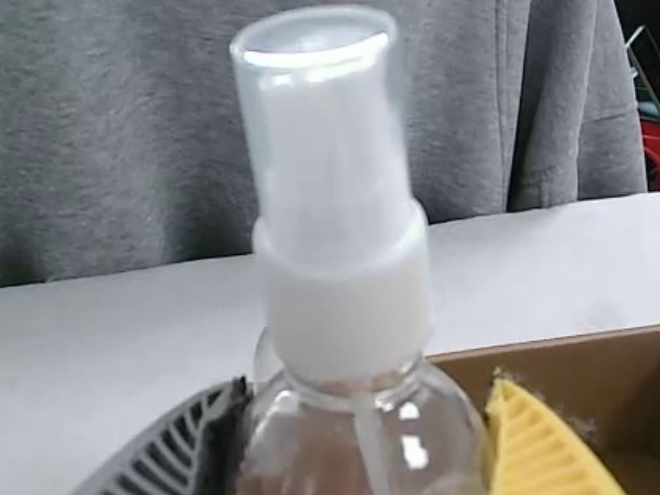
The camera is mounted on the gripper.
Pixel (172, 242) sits 367 millimeters from the camera.
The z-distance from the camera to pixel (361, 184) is 85 millimeters.
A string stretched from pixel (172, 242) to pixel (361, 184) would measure 295 millimeters.
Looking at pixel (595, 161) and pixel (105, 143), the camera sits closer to pixel (105, 143).
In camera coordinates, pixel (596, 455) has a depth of 246 millimeters.
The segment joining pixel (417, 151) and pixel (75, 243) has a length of 189 millimeters.
